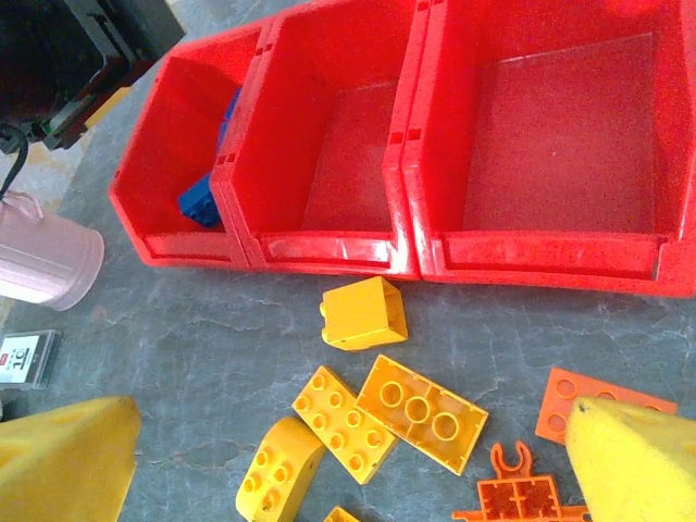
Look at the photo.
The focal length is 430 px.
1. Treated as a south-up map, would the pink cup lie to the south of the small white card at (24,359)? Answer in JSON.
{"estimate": "yes"}
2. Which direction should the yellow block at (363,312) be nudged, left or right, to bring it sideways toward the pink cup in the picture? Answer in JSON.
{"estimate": "left"}
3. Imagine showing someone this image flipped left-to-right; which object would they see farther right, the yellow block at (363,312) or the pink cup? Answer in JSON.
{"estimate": "the pink cup"}
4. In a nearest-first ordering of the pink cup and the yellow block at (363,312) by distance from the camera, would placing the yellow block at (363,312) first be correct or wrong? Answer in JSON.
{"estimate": "correct"}
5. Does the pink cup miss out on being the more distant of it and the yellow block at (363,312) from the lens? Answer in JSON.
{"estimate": "no"}
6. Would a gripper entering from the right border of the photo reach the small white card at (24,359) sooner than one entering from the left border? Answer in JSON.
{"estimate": "no"}
